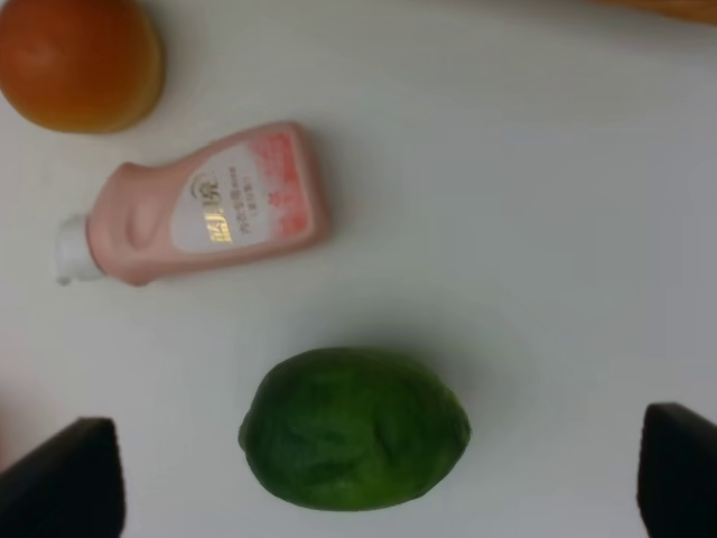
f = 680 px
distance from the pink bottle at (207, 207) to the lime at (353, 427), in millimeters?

107 millimeters

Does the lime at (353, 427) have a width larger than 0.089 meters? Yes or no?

no

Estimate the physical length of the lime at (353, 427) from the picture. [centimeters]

8.8 centimeters

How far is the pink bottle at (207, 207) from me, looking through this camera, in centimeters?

27.8 centimeters

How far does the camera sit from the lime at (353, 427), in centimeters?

24.2 centimeters

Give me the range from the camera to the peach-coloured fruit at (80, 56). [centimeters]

26.8 centimeters

